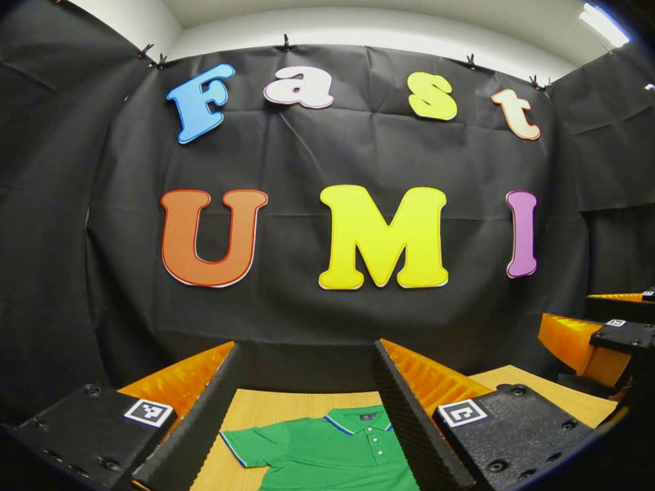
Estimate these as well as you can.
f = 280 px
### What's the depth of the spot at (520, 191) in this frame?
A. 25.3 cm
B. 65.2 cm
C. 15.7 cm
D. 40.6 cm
B

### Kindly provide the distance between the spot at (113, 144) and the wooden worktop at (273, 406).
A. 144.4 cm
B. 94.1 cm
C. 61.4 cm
B

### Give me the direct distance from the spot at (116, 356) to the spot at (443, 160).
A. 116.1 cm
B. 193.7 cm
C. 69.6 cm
A

